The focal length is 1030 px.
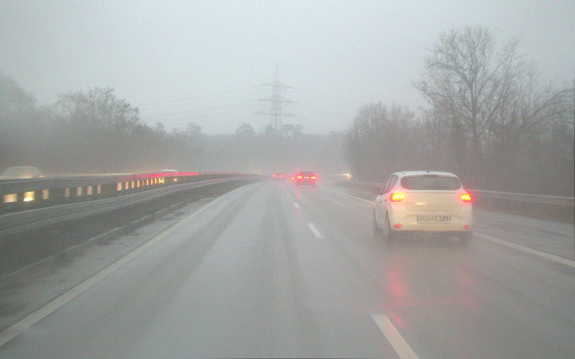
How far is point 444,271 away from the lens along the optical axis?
63.2ft

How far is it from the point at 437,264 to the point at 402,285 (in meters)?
0.78

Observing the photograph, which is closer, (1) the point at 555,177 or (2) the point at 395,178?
(2) the point at 395,178

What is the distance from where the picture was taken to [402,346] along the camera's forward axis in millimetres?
8898

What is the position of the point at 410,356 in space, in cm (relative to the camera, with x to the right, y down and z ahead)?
(102, 148, 842)

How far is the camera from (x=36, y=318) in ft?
33.2

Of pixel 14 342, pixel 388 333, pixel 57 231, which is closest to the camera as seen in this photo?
pixel 14 342

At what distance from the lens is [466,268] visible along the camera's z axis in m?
19.2

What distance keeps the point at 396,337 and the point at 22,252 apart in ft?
25.2

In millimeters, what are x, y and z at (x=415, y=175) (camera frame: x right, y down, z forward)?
(2509, -2, 19845)

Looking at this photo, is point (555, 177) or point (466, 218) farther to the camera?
point (555, 177)

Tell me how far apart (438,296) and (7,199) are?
8329 millimetres

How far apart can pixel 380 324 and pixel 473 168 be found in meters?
9.86

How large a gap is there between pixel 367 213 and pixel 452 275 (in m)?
1.95

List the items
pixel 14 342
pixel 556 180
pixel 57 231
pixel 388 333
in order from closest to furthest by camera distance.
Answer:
pixel 14 342 < pixel 388 333 < pixel 57 231 < pixel 556 180

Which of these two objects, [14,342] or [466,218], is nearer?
[14,342]

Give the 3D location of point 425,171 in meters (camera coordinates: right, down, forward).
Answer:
(2.64, -0.08, 19.43)

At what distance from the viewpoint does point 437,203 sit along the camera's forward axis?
19341 mm

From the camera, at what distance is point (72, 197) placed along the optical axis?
20499mm

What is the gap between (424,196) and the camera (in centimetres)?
1943

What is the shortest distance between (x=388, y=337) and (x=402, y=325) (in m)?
0.50

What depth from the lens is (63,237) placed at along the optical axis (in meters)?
17.7

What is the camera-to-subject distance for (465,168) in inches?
759
